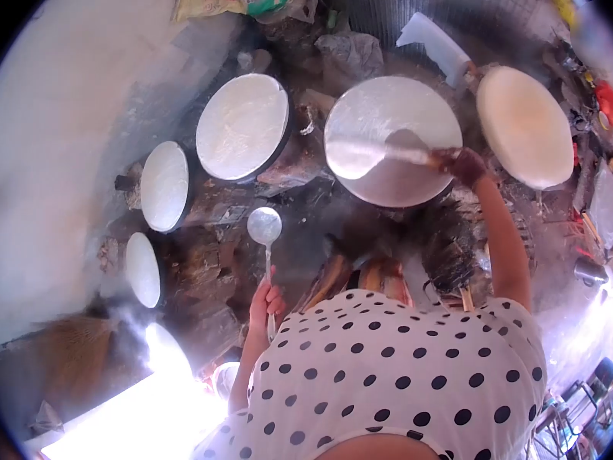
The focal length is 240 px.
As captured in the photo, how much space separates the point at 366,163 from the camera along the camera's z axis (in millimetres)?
568

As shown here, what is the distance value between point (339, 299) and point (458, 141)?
0.490m

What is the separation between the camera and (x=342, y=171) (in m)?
0.593

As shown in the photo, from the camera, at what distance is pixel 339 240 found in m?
1.412

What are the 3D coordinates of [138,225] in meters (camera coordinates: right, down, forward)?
(-1.143, -0.038, 1.298)

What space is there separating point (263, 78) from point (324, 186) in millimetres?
867

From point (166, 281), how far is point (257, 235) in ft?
2.306

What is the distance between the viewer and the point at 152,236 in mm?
988

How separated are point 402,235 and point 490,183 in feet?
2.968

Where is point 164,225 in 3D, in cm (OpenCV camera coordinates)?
(-58.2, -2.2, 83.5)

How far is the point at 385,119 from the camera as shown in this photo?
542 millimetres

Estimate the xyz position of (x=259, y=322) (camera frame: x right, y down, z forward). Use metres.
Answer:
(-0.100, 0.192, 0.455)

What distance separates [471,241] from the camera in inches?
21.64

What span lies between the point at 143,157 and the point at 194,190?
744 mm

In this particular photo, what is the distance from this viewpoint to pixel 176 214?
2.643 ft

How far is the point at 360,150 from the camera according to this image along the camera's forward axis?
571 millimetres

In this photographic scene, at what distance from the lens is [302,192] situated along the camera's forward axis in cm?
151.3
